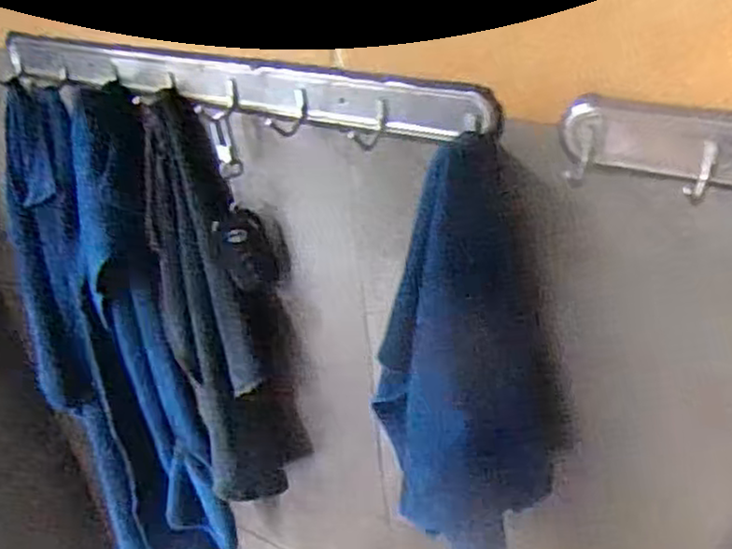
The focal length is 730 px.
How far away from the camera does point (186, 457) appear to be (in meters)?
0.781

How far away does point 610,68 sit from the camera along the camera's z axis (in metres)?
0.394

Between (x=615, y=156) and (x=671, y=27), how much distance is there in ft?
0.248

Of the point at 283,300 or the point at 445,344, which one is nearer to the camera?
the point at 445,344

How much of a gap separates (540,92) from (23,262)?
587 mm

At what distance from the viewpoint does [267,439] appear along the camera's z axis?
0.736m

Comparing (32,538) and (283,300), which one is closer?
(283,300)

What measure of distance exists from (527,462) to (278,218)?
0.904ft

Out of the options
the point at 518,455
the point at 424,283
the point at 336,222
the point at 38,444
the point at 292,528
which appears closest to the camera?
the point at 424,283

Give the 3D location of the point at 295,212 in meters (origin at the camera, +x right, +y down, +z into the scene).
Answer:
(-0.057, -0.051, 0.593)

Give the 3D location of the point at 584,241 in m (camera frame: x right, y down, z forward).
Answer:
(0.138, -0.021, 0.454)

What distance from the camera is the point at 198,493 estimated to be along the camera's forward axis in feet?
2.674

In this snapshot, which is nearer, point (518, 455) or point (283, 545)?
point (518, 455)

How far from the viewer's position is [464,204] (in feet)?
1.464

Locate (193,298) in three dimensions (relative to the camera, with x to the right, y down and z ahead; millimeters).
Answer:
(-153, 21, 649)

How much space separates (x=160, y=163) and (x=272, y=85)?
0.132 meters

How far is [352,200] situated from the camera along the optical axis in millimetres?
550

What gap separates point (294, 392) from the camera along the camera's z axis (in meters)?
0.709

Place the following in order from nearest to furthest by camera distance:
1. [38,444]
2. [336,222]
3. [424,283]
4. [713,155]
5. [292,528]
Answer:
1. [713,155]
2. [424,283]
3. [336,222]
4. [292,528]
5. [38,444]

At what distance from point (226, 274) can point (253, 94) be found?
162mm

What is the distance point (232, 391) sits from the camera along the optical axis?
0.682 meters

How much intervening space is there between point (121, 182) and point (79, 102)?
7.7 cm

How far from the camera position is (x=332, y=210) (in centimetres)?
56.9
